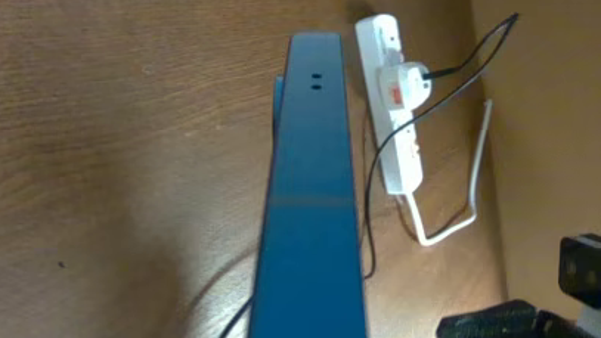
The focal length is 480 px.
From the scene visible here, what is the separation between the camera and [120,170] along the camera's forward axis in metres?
0.32

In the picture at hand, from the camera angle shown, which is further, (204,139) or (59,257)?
(204,139)

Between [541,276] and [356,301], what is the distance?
37.42 inches

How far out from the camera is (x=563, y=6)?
0.76 meters

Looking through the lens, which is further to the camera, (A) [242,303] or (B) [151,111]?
(A) [242,303]

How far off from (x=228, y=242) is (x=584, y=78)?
2.203 feet

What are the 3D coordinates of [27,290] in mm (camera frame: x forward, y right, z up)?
(266, -152, -67)

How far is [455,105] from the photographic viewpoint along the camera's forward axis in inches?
30.52

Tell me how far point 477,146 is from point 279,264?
2.701ft

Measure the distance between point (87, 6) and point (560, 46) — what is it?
28.75 inches

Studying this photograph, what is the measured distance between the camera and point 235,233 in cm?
38.8

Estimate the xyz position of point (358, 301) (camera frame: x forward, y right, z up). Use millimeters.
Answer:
(76, 9, -22)

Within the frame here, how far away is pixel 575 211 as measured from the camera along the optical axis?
2.695 feet

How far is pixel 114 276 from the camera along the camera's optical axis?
0.31 metres

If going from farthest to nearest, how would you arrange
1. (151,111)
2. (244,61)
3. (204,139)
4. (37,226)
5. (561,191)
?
(561,191), (244,61), (204,139), (151,111), (37,226)

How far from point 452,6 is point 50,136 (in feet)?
2.22

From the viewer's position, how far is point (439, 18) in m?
0.74

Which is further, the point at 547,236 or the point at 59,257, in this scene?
the point at 547,236

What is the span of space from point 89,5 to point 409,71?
323 millimetres

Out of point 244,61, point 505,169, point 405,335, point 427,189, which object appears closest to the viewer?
point 244,61

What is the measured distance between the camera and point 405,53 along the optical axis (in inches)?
25.25

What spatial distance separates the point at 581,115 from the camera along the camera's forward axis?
2.554ft

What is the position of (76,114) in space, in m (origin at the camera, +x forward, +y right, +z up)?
(0.296, -0.135, 0.032)
